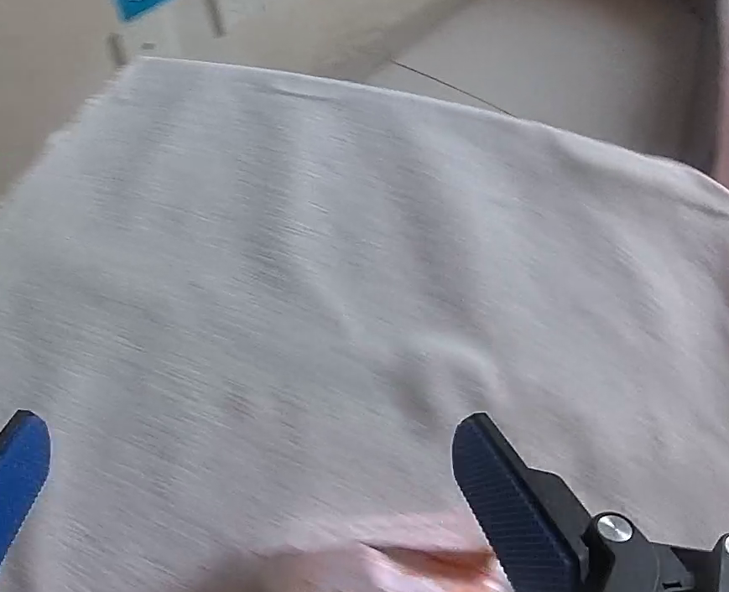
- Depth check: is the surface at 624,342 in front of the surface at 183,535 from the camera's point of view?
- No
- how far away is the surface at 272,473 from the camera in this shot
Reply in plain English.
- The depth is 22.8 cm.
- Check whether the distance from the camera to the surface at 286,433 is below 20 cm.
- No
